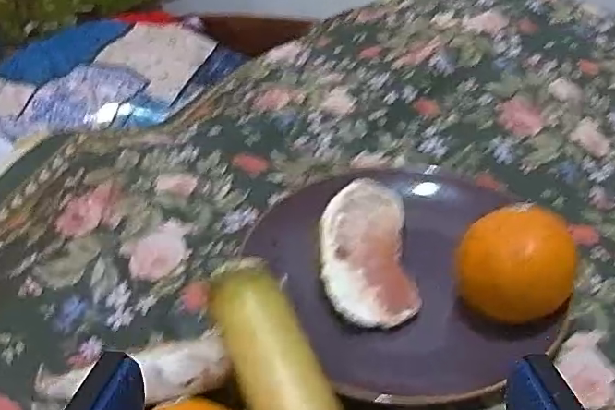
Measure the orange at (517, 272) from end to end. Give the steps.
Physical size ≈ 6.3 cm
Edges: (511, 205), (522, 325)
Size in the image = √((522 - 511)² + (325 - 205)²) = 121 px
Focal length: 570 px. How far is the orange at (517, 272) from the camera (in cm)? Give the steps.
Depth = focal length × physical size / size in the image = 570 × 6.3 / 121 = 29.7 cm
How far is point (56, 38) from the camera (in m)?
0.993
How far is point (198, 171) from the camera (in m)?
0.421
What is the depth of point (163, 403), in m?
0.213
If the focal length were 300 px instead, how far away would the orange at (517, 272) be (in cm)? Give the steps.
Depth = focal length × physical size / size in the image = 300 × 6.3 / 121 = 15.6 cm
